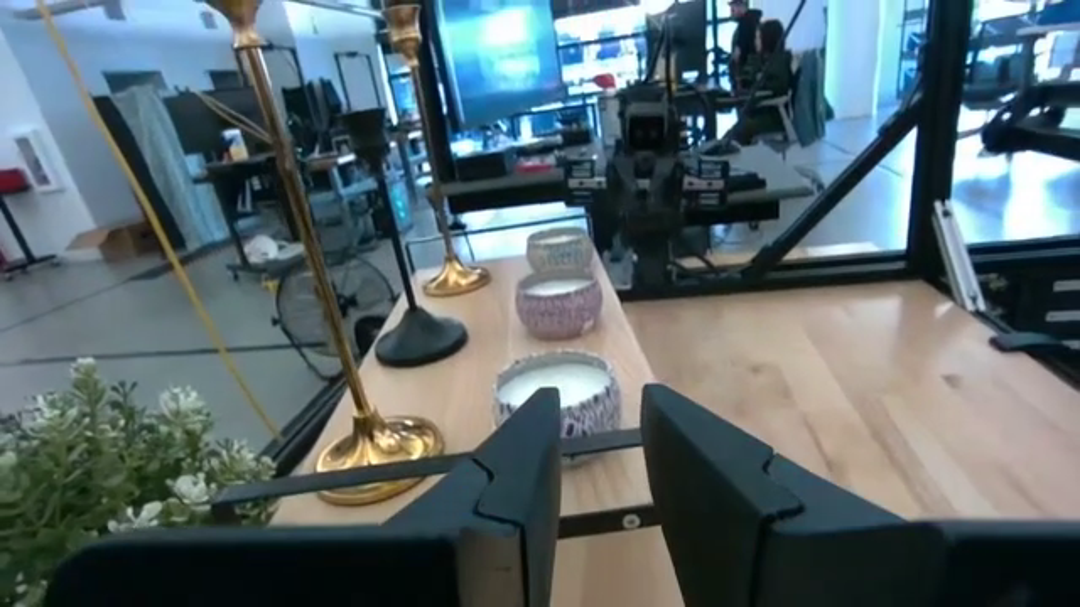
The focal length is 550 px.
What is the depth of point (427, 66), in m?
1.073
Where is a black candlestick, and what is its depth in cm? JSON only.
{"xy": [429, 336], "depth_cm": 38.8}
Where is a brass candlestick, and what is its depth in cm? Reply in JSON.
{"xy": [388, 439], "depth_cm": 27.3}
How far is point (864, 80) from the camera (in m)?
4.524
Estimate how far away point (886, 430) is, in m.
0.464
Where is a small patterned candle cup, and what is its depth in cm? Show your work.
Pixel: (561, 295)
Opposite edges: (517, 305), (601, 305)
Size in pixels = 601 - 517 = 84 px
True size ≈ 5.9 cm
Distance = focal length · true size / size in pixels = 550 · 5.9 / 84 = 38.6 cm
